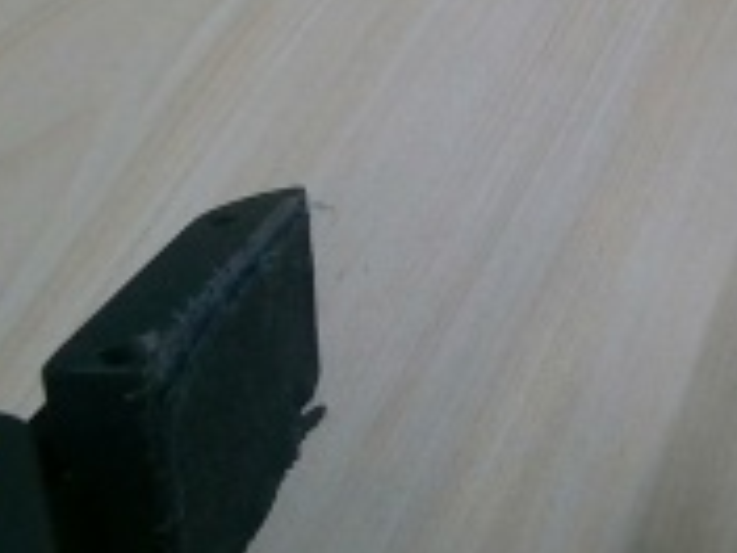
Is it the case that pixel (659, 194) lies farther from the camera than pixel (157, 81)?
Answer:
No
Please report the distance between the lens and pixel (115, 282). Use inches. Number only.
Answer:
7
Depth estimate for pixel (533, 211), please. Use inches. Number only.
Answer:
7
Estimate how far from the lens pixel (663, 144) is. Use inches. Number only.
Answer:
7
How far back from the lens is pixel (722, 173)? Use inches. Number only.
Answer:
6
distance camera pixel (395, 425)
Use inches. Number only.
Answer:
6
